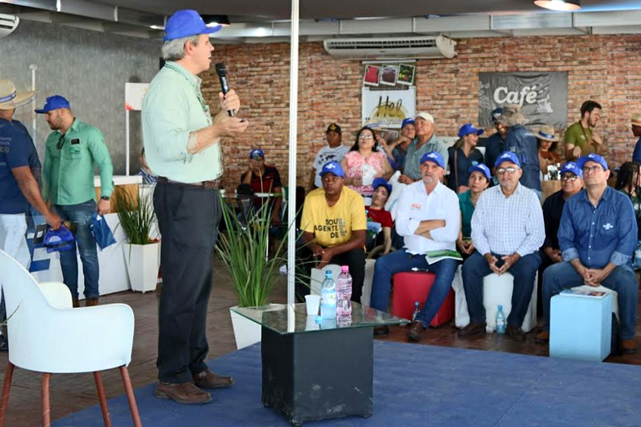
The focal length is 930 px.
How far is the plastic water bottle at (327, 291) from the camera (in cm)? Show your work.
Opposite edges: (328, 269), (328, 319)
Physical span ≈ 22.6 cm
Span in pixels = 319 - 269 = 50 px
Depth = focal length · physical span / span in pixels = 930 · 22.6 / 50 = 420.4 cm
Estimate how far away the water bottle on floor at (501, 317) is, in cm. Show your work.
Opposite edges: (501, 305), (500, 334)
Physical span ≈ 20.4 cm
Span in pixels = √((501 - 500)² + (334 - 305)²) = 29 px
Depth = focal length · physical span / span in pixels = 930 · 20.4 / 29 = 654.2 cm
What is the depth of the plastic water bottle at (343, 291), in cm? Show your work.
Opposite edges: (344, 265), (344, 317)
Physical span ≈ 24.9 cm
Span in pixels = 317 - 265 = 52 px
Depth = focal length · physical span / span in pixels = 930 · 24.9 / 52 = 445.3 cm
